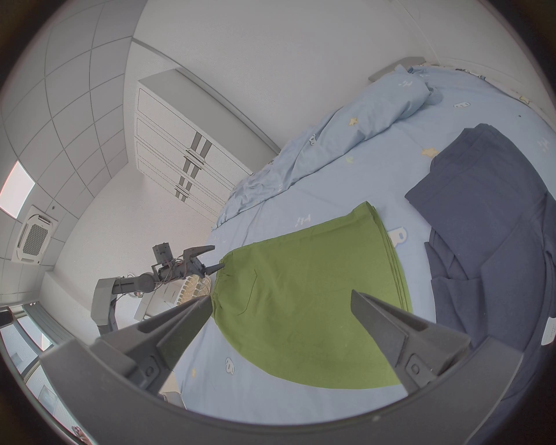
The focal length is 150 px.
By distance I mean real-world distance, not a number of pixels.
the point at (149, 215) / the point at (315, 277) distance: 315 centimeters
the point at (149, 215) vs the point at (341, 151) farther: the point at (149, 215)
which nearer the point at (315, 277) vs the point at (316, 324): the point at (316, 324)
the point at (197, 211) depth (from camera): 236 centimeters
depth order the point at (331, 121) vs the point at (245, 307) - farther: the point at (331, 121)
